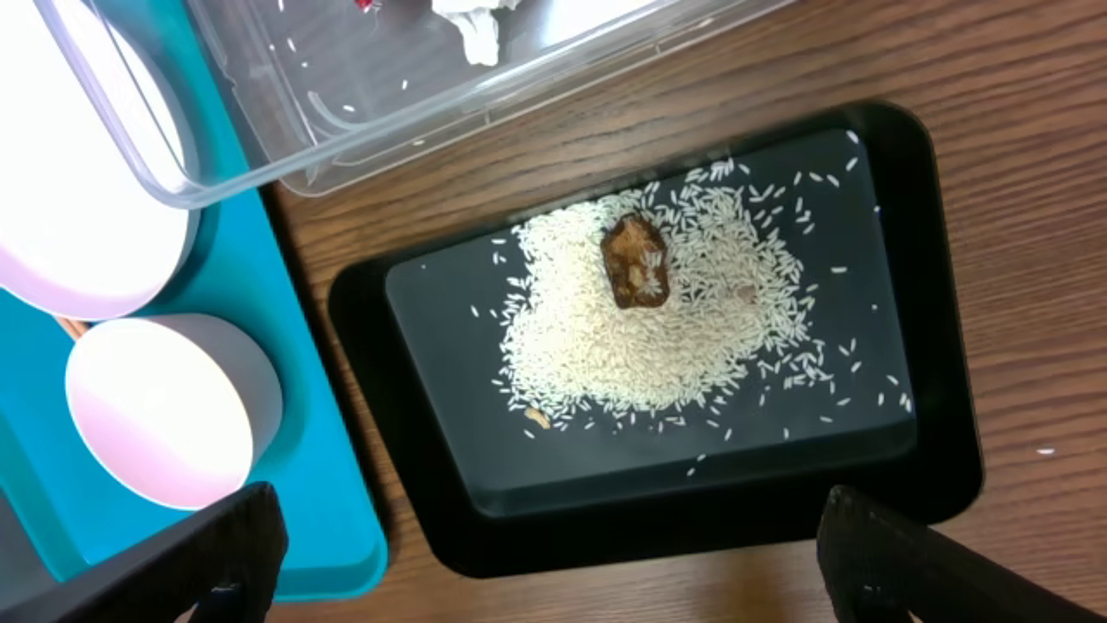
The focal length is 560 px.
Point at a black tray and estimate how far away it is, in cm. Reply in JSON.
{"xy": [571, 499], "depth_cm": 32.8}
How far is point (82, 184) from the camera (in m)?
0.329
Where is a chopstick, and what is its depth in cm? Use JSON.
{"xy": [66, 322], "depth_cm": 36.0}
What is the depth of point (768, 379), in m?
0.281
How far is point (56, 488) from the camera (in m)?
0.423
